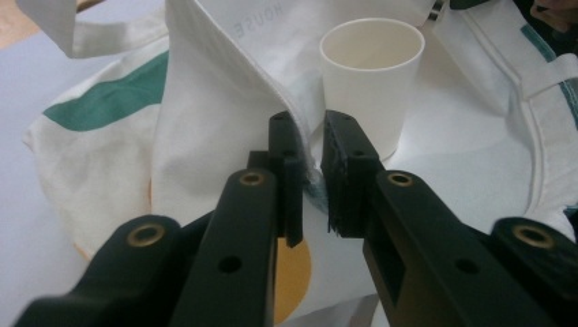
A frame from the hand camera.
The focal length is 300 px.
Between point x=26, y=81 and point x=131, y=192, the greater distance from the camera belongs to point x=26, y=81.
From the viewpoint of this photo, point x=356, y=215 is 9 cm away.
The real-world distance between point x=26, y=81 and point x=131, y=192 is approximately 17 cm.
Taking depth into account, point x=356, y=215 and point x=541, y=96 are 25 cm apart.
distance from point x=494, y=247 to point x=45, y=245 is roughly 25 cm
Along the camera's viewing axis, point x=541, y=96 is 25 cm out.
